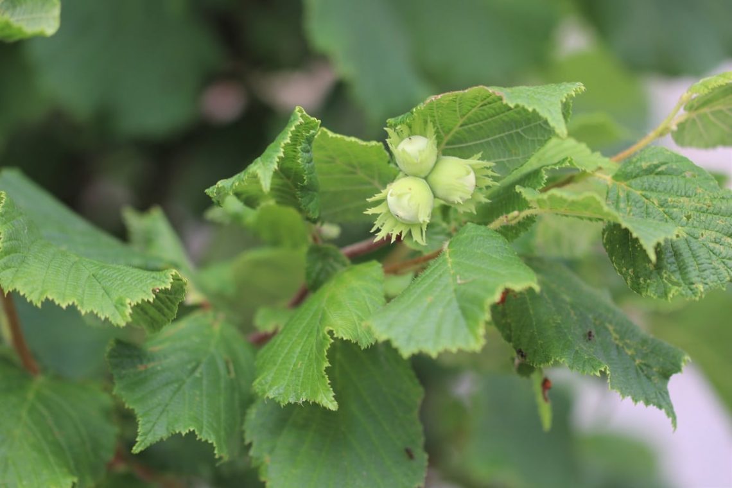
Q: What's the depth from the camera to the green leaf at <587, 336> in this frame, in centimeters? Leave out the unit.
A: 37.5
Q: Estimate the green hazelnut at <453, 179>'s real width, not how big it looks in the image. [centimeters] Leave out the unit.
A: 1.6
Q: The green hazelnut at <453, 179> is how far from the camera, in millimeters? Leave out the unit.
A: 360
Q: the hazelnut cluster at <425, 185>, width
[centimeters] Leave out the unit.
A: 4.1
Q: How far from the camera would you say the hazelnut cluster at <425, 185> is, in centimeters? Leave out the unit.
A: 36.0
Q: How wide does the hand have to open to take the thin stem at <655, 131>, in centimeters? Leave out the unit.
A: 0.3
